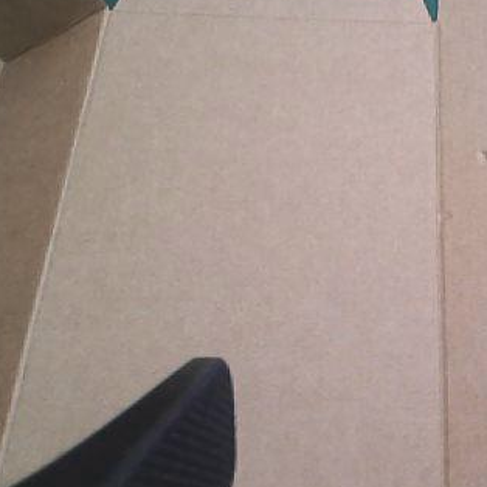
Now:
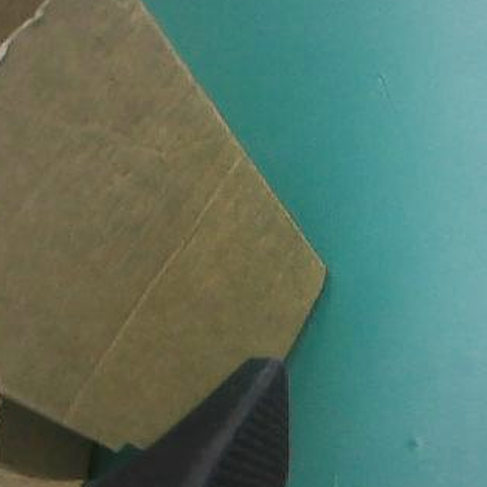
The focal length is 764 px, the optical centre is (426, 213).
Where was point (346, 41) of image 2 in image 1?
out of view
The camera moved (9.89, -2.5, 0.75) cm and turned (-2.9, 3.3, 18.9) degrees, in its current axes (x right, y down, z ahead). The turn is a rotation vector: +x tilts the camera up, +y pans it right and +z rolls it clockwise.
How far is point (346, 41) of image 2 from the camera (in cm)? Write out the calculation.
Match in image 1: out of view, so can't triangulate
Depth by eye ~ 39.2 cm
